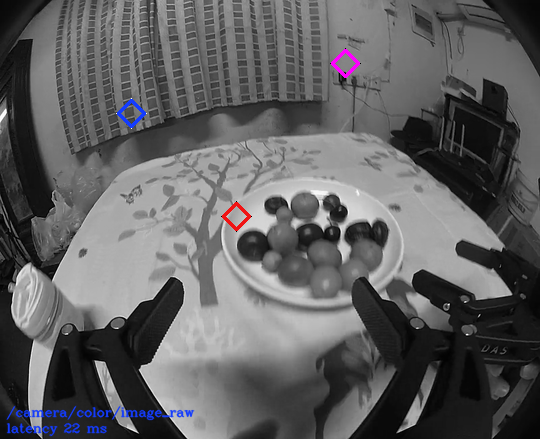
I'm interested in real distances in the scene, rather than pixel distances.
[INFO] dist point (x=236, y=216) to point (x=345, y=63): 111 cm
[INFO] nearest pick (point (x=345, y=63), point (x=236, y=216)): point (x=236, y=216)
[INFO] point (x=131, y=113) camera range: 69 cm
